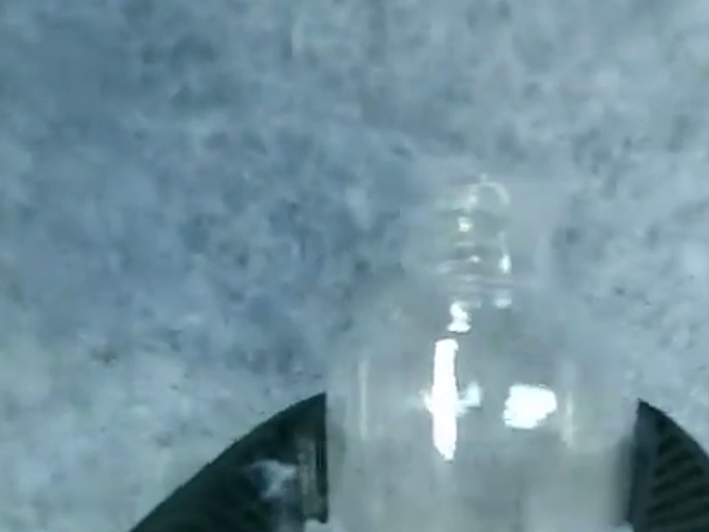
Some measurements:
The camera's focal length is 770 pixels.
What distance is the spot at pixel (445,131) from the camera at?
roughly 0.111 m
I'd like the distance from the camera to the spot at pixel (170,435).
roughly 0.135 m
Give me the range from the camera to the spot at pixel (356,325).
roughly 0.124 m
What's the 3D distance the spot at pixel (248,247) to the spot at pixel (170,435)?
roughly 0.038 m
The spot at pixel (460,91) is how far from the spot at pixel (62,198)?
roughly 0.061 m
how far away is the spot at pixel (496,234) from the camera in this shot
roughly 0.114 m
